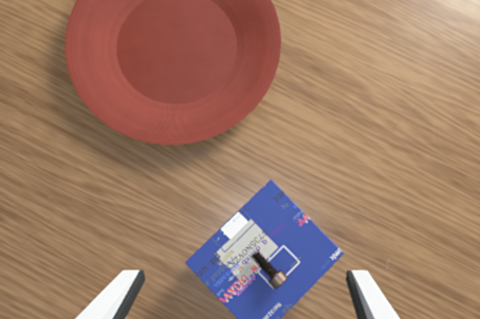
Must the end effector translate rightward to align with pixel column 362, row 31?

Yes.

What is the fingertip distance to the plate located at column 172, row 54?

38.5cm.

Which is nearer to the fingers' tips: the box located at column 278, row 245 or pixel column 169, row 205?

The box.

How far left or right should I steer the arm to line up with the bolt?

0.9cm to the right.

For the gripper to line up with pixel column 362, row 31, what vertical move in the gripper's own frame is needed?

8.8cm up.

